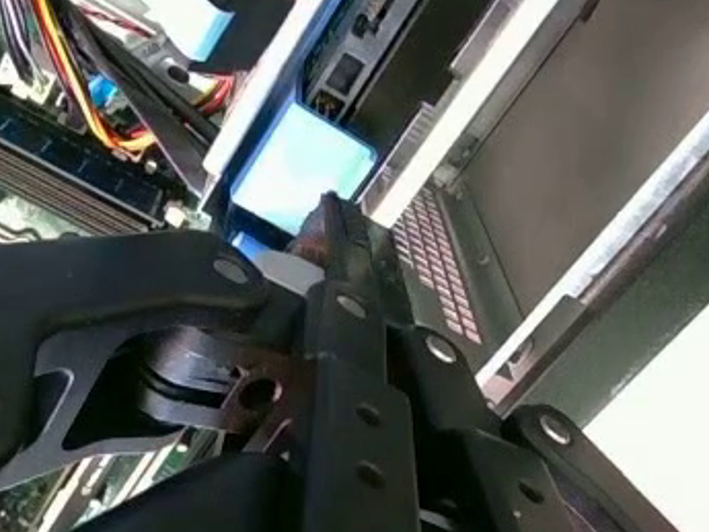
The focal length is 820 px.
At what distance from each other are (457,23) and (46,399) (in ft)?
0.382

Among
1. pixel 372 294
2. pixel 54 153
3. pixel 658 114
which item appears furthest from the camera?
pixel 54 153

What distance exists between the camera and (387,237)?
157 mm

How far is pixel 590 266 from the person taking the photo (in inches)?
7.08

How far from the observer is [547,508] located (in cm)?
9.3

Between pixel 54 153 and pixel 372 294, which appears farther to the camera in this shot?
pixel 54 153

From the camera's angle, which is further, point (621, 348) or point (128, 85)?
point (128, 85)

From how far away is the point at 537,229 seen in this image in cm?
26.1

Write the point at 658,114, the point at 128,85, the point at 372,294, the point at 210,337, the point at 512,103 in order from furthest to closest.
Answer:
the point at 512,103 → the point at 128,85 → the point at 658,114 → the point at 372,294 → the point at 210,337

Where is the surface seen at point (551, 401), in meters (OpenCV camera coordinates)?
(0.045, 0.031, 0.188)

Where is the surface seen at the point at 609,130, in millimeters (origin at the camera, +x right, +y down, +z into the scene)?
(74, -39, 247)

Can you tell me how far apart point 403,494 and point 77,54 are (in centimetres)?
21.6

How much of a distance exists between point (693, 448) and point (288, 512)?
39.7cm

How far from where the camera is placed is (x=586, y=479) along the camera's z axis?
0.112 m

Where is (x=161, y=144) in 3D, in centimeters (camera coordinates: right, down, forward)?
(-6.0, -3.7, 25.0)

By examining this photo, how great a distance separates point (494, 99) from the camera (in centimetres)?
33.1

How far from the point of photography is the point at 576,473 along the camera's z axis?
11.2cm

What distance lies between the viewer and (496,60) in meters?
0.171

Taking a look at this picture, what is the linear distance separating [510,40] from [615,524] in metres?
0.101

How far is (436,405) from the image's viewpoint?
0.370ft

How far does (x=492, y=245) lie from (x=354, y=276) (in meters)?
0.152

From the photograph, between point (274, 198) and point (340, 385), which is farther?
point (274, 198)

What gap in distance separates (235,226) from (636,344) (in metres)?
0.092
